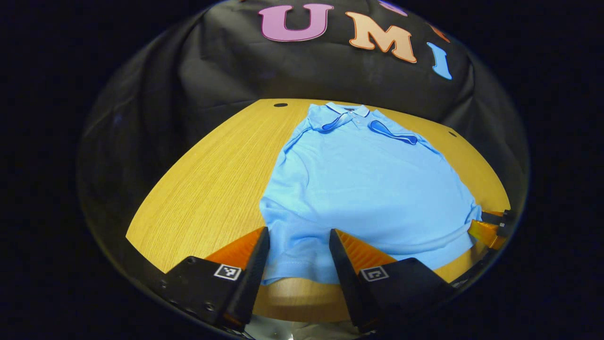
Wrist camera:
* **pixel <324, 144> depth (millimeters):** 287
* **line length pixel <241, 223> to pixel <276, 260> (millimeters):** 62
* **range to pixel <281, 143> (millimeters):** 285
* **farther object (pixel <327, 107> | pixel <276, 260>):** pixel <327, 107>
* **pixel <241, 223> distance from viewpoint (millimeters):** 152
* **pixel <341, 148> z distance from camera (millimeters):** 278
